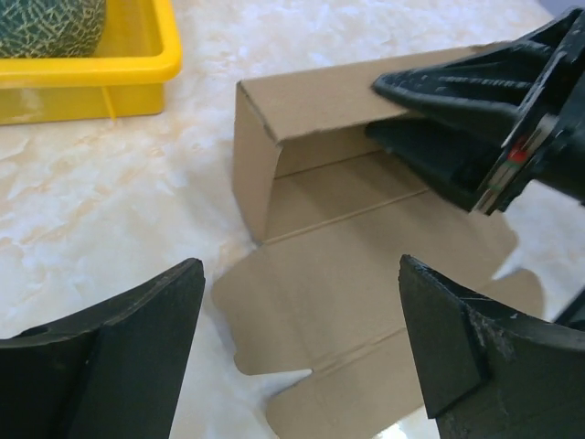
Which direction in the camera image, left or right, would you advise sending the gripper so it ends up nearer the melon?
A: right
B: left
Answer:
B: left
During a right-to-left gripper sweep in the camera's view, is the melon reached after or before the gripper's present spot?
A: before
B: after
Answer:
B: after
